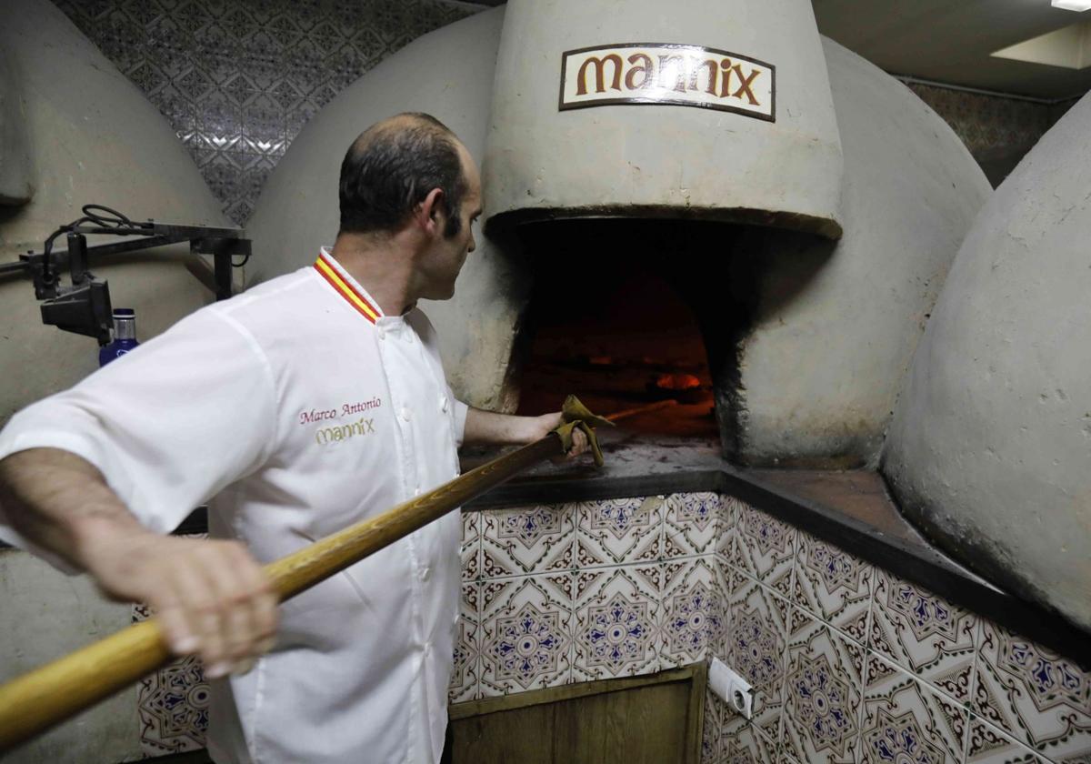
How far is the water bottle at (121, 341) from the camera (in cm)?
177.1
